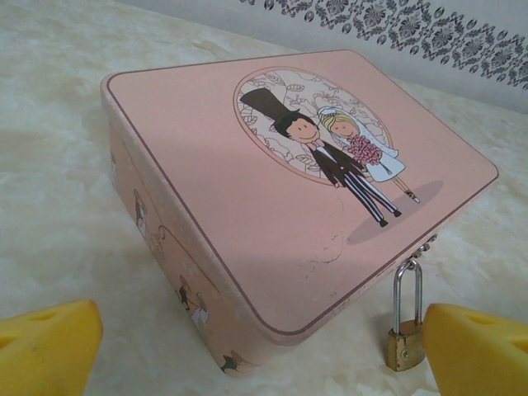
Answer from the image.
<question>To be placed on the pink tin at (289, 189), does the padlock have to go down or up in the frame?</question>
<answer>up</answer>
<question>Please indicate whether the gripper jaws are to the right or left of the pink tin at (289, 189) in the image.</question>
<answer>left</answer>
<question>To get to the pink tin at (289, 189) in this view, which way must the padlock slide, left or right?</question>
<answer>left</answer>
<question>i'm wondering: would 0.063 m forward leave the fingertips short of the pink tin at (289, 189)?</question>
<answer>yes</answer>
